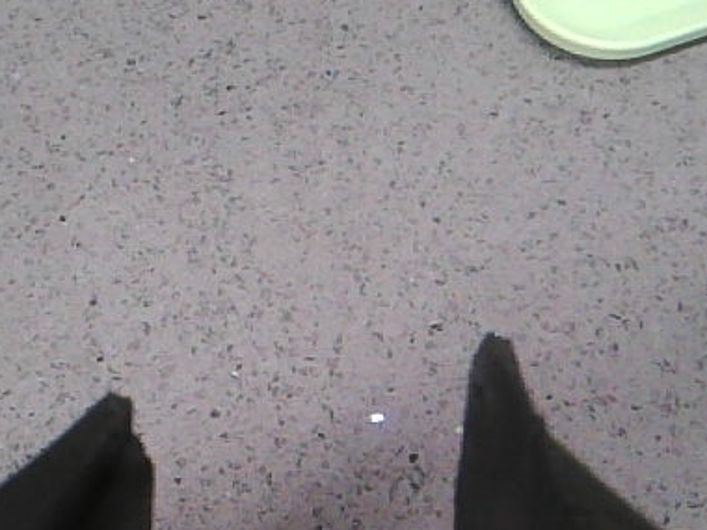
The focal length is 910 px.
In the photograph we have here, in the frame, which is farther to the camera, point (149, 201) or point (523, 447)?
point (149, 201)

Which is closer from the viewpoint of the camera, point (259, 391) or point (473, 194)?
point (259, 391)

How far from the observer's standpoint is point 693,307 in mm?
283

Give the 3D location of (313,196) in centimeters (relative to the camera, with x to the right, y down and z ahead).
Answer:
(-1.3, -2.3, 30.2)

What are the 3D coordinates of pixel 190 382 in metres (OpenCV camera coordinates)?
(-0.049, 0.035, 0.275)

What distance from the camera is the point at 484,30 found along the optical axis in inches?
13.03

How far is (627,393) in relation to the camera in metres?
0.272

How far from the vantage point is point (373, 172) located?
1.003 ft

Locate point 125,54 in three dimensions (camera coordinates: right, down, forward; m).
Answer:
(-0.083, -0.076, 0.328)

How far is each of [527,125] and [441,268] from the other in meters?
0.062

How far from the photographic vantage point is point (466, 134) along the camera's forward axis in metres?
0.312

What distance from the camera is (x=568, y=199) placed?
30.0 centimetres

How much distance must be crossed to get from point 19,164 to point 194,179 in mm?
61

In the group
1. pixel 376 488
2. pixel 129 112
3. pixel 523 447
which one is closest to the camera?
pixel 523 447

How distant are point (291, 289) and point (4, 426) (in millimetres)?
95

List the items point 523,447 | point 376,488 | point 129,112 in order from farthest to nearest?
point 129,112, point 376,488, point 523,447

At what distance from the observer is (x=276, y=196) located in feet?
0.992

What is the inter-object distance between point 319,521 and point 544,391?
0.076 m

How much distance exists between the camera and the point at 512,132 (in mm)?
312

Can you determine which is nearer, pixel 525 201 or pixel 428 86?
pixel 525 201

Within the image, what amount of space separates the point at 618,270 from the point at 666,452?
58 mm

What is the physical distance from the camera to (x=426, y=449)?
0.871ft

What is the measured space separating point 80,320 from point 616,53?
20.1 centimetres
